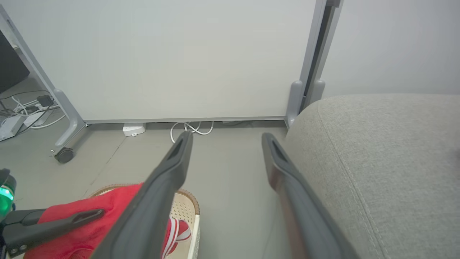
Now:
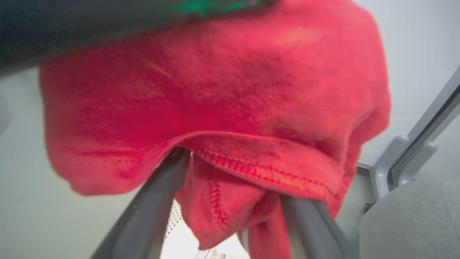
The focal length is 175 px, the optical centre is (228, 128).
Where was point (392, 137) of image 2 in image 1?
[288, 86]
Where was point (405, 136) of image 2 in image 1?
[298, 81]
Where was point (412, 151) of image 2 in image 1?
[308, 92]
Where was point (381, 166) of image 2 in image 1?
[290, 113]
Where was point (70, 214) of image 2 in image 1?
out of view
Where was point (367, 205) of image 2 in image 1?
hidden
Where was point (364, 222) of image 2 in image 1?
hidden
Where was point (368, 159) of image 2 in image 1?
[277, 112]
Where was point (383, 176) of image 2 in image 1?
[295, 121]
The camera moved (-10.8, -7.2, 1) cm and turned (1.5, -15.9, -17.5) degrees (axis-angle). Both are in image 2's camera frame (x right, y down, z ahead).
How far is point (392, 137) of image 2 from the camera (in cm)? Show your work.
Match in image 1: (288, 86)
Lens distortion: too large to triangulate
Estimated depth ≈ 54.8 cm
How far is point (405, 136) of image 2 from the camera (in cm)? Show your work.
Match in image 1: (298, 81)
Lens distortion: too large to triangulate
Estimated depth ≈ 52.7 cm
